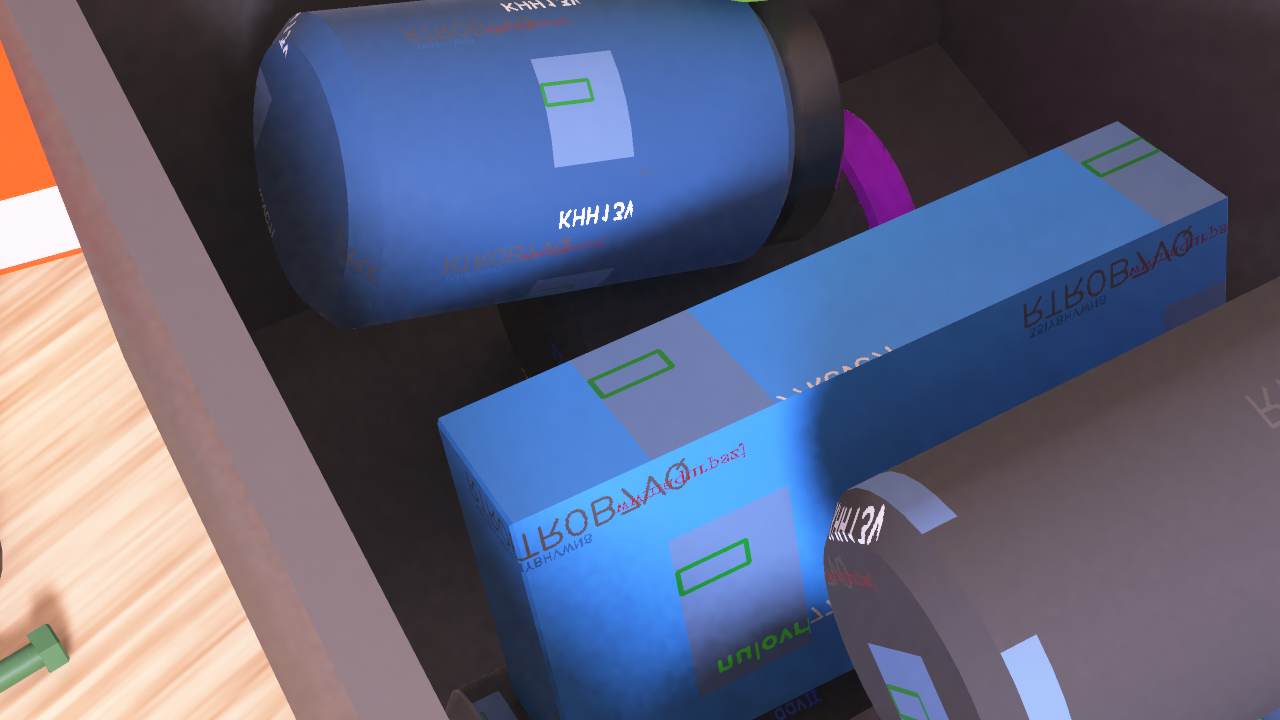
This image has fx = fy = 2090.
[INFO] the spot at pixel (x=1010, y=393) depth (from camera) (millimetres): 464
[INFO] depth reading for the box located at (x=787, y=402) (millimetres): 434
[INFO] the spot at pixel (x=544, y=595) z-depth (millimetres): 431
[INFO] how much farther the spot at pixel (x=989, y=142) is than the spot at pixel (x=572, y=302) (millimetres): 116
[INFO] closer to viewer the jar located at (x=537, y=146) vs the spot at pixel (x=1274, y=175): jar located at (x=537, y=146)
